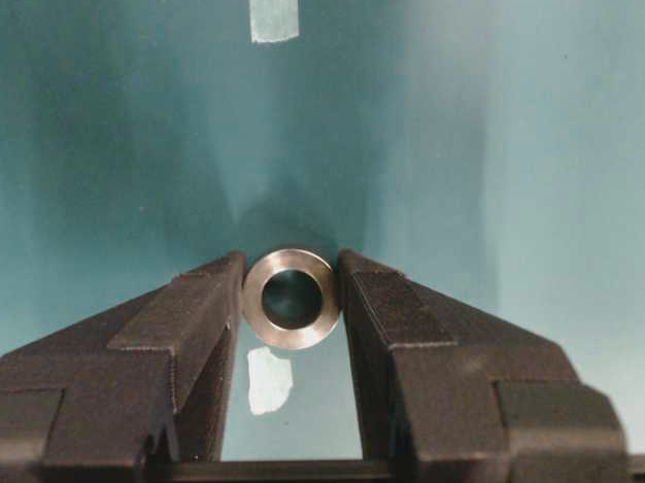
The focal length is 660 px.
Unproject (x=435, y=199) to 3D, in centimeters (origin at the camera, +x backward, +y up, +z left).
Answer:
(-14.2, 0.9, -2.4)

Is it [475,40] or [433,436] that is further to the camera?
[475,40]

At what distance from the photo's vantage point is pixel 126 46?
0.133m

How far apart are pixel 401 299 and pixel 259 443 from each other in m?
0.065

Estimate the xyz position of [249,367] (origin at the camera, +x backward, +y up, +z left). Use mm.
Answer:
(-151, -29, 17)

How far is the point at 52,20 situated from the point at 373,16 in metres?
0.065

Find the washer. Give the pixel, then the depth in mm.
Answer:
(290,299), 163 mm

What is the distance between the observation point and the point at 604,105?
0.461 ft

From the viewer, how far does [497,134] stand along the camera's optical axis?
0.140 m

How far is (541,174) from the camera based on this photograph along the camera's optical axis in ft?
0.468

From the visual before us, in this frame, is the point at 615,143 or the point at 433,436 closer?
the point at 433,436

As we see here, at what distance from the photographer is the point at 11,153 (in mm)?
135

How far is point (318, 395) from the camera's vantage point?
0.150m

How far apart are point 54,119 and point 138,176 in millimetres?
21

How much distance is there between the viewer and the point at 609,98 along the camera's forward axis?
0.461 ft

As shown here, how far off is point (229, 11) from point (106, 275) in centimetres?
6.1

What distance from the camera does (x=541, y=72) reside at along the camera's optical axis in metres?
0.139

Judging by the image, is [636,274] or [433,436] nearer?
[433,436]
